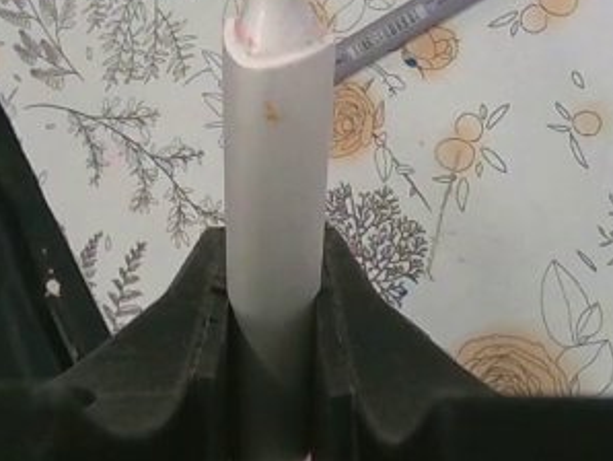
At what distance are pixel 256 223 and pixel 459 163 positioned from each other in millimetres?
178

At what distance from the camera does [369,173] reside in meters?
0.274

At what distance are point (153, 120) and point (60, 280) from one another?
0.238ft

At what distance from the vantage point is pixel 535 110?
0.257 meters

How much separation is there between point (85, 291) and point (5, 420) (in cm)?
28.4

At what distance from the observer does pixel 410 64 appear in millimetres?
274

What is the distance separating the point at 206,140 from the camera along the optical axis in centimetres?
29.7

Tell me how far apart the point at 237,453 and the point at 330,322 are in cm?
3.0

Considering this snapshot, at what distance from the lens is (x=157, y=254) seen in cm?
29.9

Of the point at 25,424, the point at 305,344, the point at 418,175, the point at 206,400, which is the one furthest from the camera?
the point at 418,175

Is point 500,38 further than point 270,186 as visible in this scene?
Yes

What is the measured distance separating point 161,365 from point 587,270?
189 millimetres

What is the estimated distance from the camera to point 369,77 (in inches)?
10.97

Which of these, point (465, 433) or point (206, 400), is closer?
point (465, 433)

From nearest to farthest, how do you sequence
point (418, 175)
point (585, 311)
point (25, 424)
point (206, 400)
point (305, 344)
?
point (25, 424)
point (206, 400)
point (305, 344)
point (585, 311)
point (418, 175)

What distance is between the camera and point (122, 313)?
0.300 m

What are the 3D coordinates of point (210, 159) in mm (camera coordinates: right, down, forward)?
(-35, -26, 296)

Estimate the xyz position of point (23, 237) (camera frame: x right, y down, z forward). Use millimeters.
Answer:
(-115, 3, 326)

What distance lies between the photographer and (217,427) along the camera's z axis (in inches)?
3.45

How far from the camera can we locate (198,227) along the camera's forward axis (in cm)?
29.4

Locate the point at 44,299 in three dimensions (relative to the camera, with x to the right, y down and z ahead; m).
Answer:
(-0.103, 0.027, 0.319)

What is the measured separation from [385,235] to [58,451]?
232 mm

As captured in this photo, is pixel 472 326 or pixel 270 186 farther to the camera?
pixel 472 326
